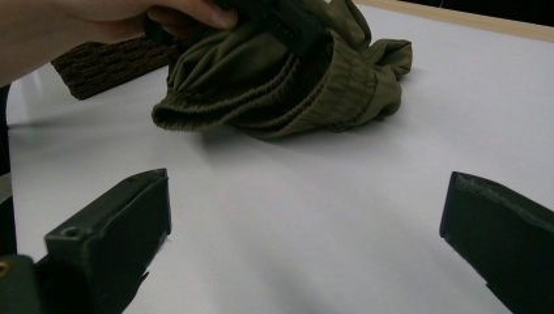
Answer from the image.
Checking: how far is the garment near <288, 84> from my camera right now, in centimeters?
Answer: Depth: 20.9 cm.
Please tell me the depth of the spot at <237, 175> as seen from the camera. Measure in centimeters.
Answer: About 22.8 cm from the camera.
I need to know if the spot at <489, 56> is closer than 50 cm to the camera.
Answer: yep
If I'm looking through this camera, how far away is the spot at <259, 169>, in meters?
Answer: Around 0.229 m.
